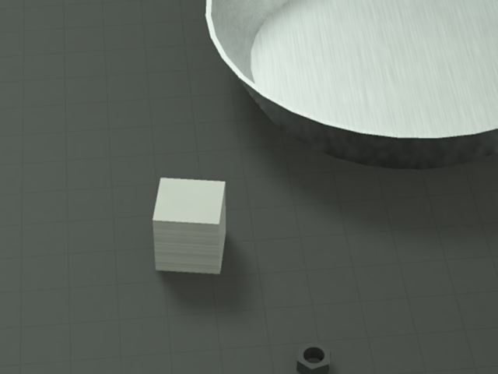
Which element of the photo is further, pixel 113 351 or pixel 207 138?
pixel 207 138

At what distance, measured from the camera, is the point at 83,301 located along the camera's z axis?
31.29 inches

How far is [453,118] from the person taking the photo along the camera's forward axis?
0.897 meters

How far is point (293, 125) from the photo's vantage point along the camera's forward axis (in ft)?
2.837

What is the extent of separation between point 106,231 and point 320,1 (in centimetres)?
24.3

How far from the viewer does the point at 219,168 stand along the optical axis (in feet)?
2.857

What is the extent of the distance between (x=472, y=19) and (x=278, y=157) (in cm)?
17.9

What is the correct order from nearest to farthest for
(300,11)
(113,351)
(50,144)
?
(113,351) → (50,144) → (300,11)

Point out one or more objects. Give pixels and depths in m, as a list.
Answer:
- block (189, 225): 0.786 m

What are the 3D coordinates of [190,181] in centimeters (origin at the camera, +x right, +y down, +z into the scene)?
(-3.1, -0.3, 80.8)

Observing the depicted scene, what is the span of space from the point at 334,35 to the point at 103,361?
295 mm

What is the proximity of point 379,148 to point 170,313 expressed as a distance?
0.504 feet

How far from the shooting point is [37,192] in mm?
856

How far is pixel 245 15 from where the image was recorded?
950 millimetres

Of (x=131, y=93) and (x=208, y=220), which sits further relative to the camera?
(x=131, y=93)

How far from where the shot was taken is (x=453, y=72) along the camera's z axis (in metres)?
0.929

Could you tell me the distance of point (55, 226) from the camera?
0.836m

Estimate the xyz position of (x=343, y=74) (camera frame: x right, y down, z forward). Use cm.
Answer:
(5.8, -6.9, 92.8)
